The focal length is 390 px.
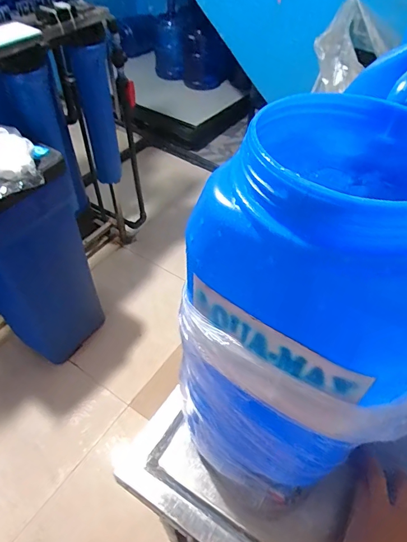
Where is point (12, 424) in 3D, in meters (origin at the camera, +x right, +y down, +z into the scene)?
(-0.670, 0.538, 1.367)

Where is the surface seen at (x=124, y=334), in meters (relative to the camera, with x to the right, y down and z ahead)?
(-0.314, 0.254, 1.558)

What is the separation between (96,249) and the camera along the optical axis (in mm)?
1857

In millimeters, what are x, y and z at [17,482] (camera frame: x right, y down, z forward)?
(-597, 680, 1255)

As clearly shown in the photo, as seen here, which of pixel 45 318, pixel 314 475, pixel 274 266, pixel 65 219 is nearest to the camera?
pixel 274 266

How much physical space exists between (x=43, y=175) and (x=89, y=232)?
0.892 metres

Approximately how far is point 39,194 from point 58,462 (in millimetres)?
877

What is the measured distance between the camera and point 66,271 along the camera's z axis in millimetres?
1307

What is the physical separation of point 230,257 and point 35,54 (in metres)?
1.020

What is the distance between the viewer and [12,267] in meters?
1.117

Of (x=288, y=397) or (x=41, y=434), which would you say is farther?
(x=41, y=434)

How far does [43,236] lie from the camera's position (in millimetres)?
1132

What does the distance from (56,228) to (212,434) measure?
932mm

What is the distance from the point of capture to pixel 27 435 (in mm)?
1344

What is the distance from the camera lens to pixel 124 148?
166.2 cm

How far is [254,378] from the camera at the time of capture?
25.5cm

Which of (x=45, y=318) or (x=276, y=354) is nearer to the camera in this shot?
(x=276, y=354)

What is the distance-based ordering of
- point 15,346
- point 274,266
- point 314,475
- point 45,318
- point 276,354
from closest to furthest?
point 274,266
point 276,354
point 314,475
point 45,318
point 15,346

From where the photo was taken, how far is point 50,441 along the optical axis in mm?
1325

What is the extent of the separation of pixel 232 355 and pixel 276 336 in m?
0.043

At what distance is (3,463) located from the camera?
1.289m

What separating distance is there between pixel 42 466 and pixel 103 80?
4.231 feet

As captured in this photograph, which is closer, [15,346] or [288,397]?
[288,397]
